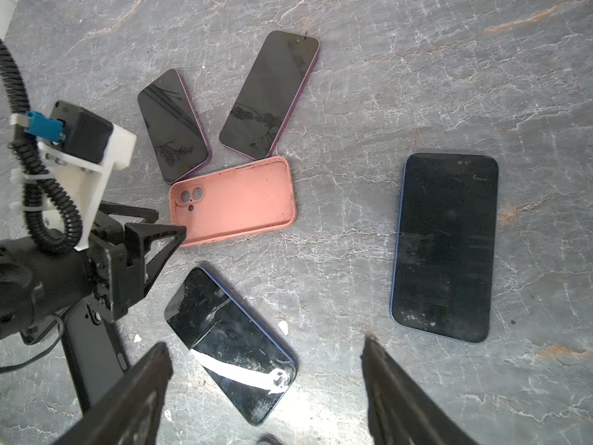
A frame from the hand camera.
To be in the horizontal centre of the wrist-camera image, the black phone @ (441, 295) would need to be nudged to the left.
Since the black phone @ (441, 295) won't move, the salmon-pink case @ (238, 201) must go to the right in the image to meet it.
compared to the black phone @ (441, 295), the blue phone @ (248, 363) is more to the left in this shot.
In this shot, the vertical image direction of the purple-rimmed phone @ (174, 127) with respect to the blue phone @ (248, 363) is up.
